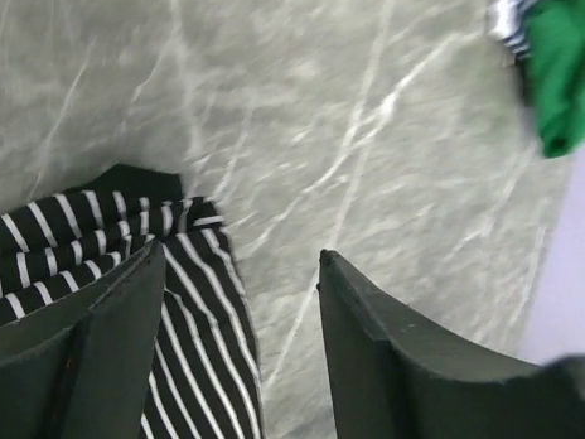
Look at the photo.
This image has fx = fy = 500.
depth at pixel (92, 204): 7.6 inches
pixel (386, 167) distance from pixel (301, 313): 4.4 inches
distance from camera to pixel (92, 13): 6.9 inches
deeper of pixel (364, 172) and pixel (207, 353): pixel (364, 172)
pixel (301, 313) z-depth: 12.6 inches
